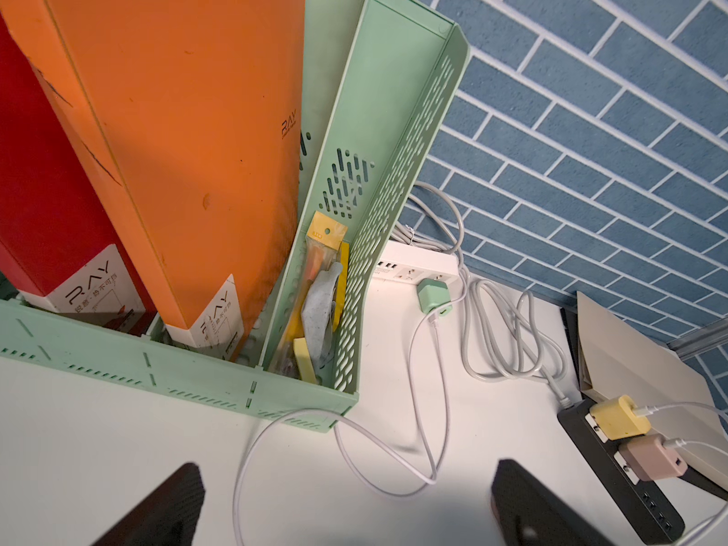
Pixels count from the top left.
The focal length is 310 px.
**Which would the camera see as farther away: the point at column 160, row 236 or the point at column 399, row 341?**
The point at column 399, row 341

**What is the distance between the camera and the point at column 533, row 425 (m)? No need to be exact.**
0.41 m

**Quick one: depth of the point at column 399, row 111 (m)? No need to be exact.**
0.34 m

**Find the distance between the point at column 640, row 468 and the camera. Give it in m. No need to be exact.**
0.38 m

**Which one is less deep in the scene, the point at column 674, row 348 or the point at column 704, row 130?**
The point at column 704, row 130

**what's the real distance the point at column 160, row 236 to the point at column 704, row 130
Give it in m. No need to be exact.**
0.61 m

